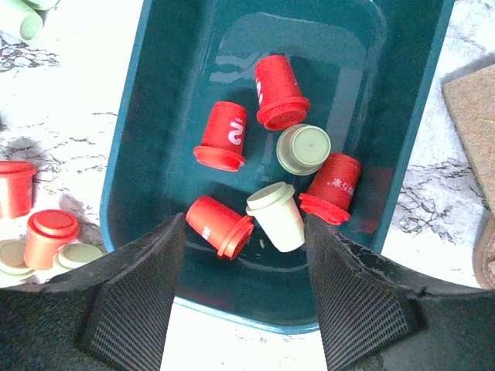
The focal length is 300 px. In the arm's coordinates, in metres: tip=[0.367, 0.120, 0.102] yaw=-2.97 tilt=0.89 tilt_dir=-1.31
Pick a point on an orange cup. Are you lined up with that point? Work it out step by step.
Orange cup: at (52, 228)
Spot straight below the gripper: (251, 214)
Gap right in the image ≈ -0.149 m
Gap up in the image ≈ -0.011 m
Image right, in the arm's axes = (cos(yaw), sin(yaw)) = (cos(-2.97), sin(-2.97)) = (-0.985, -0.171)
Image up, in the arm's axes = (-sin(yaw), cos(yaw)) = (0.171, -0.985)
Move = gap right * image right + gap up * image up = -0.149 * (-0.985, -0.171) + (-0.011) * (0.171, -0.985) = (0.145, 0.036) m
Target = tip + move = (0.367, 0.120) + (0.145, 0.036) = (0.512, 0.156) m
Length of the move = sqrt(0.145^2 + 0.036^2) = 0.149 m
Lined up (within 0.02 m)? 0.149 >= 0.02, so no
